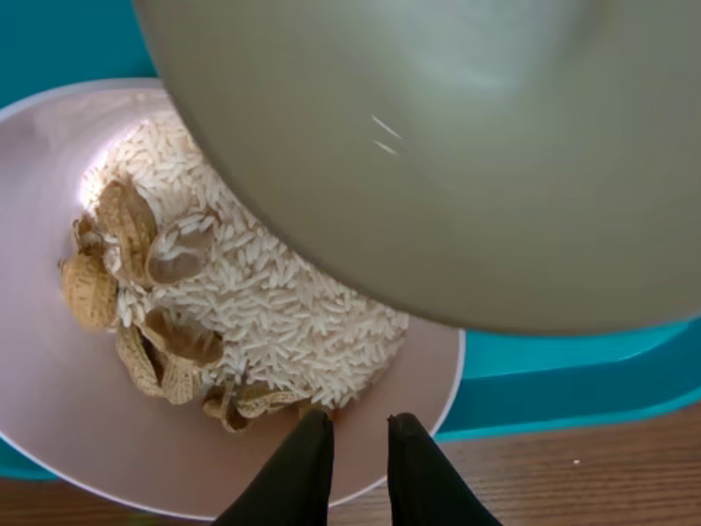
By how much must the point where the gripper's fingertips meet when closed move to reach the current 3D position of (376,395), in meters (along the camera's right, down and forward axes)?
(0.006, 0.004, 0.042)

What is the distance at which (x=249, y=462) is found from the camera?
14.3 centimetres

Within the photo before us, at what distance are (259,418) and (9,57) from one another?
0.120 m

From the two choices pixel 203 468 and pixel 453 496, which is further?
pixel 203 468

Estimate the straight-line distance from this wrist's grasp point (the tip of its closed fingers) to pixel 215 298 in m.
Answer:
0.056

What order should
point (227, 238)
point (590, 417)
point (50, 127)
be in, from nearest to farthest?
1. point (50, 127)
2. point (227, 238)
3. point (590, 417)

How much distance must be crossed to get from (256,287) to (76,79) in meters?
0.072

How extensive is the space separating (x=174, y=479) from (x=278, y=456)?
8.2 centimetres

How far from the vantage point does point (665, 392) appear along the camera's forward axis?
6.09 inches

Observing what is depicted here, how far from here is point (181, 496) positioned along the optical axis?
0.442 feet

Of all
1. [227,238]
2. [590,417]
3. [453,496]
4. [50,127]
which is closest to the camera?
[453,496]

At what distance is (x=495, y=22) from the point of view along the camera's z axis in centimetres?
11.0

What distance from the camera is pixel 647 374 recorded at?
159 millimetres

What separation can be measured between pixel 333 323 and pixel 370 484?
4.3 cm

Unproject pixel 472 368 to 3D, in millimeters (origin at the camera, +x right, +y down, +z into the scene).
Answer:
(44, 38, 169)

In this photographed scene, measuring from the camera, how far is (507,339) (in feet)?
0.536

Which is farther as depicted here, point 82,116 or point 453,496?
point 82,116

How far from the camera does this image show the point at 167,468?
139 mm

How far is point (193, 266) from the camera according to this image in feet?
0.410

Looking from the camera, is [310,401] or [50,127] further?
[310,401]

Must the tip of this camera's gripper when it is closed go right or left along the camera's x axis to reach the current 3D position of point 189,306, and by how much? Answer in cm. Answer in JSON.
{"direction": "left", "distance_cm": 4.6}

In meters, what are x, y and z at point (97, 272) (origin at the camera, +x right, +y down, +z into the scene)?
(-0.070, 0.003, 0.132)

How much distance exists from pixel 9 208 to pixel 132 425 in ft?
0.230

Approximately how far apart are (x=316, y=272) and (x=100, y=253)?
0.206ft

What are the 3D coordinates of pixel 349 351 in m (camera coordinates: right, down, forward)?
(0.000, 0.024, 0.131)

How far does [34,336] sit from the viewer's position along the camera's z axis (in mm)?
129

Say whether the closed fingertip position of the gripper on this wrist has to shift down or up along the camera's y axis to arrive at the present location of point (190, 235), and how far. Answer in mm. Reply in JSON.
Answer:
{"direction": "up", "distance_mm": 41}
